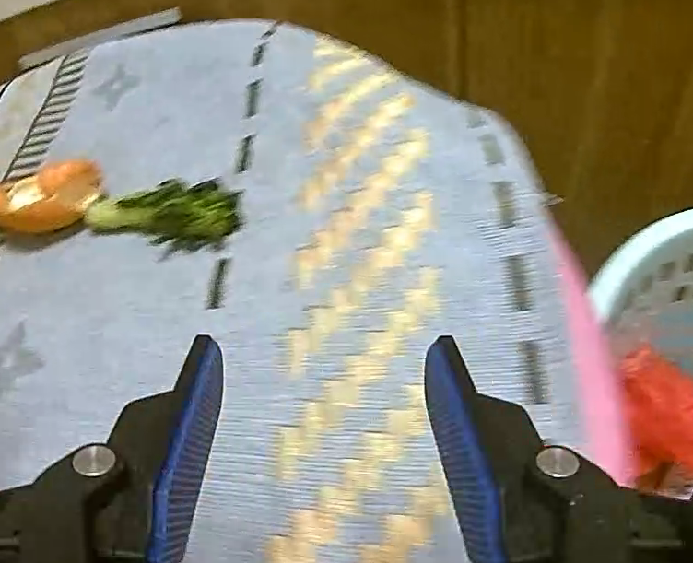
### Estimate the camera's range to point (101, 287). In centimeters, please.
25.3 cm

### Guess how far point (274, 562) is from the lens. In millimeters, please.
174 mm

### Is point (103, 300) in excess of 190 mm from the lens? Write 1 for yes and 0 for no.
1

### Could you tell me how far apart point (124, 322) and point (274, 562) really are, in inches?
4.9 in

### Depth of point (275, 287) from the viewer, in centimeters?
23.7 cm

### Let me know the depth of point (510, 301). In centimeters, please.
22.0 cm

